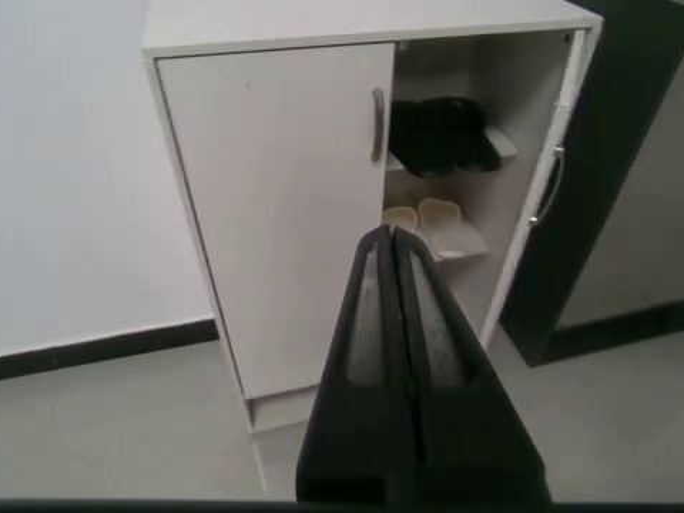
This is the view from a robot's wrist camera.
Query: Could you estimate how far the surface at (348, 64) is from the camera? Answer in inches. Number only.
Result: 20.6
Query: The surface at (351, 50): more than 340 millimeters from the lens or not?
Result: yes
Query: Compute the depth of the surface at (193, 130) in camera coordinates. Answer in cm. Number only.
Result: 52.2
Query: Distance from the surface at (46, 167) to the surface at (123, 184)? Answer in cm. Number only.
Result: 12.1
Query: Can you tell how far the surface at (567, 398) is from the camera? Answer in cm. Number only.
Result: 111.6
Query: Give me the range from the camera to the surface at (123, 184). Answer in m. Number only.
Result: 0.868
